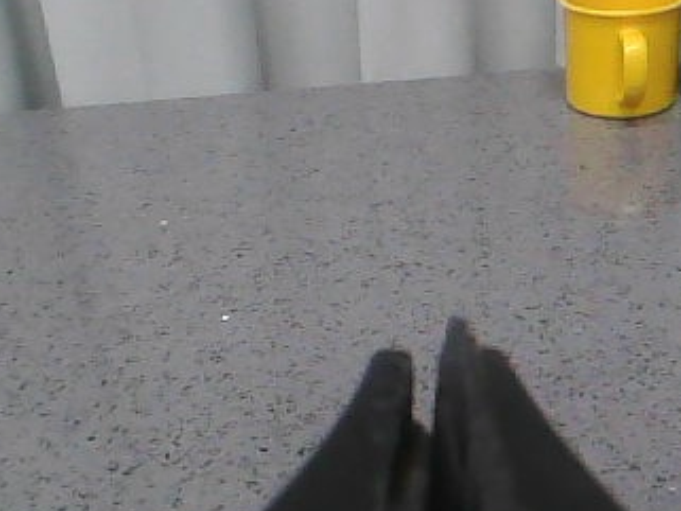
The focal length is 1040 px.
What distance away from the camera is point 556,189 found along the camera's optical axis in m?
0.541

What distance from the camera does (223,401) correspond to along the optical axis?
0.408 metres

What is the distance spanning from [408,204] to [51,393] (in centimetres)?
20.4

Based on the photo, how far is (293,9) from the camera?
699 mm

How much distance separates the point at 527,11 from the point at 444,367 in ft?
1.993

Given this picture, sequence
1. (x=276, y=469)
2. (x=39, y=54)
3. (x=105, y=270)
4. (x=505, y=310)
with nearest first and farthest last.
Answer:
(x=276, y=469)
(x=505, y=310)
(x=105, y=270)
(x=39, y=54)

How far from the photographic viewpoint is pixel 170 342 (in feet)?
1.473

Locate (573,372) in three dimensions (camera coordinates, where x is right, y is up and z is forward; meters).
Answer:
(0.090, -0.045, 0.400)

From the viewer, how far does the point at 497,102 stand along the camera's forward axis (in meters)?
0.660

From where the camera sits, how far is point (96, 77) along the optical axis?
0.703m

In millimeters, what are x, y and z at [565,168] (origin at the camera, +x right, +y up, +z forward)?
(124, 48, 564)

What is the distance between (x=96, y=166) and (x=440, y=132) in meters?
0.203

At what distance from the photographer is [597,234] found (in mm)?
494

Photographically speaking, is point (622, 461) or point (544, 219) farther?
point (544, 219)

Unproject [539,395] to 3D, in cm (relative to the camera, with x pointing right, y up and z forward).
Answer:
(7.7, -5.4, 39.8)

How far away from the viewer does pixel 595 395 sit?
15.23 inches

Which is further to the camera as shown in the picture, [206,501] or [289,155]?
[289,155]

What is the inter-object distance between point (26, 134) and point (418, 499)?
2.051ft

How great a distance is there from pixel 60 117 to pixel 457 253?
0.332 metres

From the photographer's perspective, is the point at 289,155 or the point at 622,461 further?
the point at 289,155

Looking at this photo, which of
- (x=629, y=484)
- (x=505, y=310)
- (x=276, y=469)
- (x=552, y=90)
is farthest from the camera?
(x=552, y=90)

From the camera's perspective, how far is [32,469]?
1.266 ft

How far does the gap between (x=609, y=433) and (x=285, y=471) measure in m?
0.116
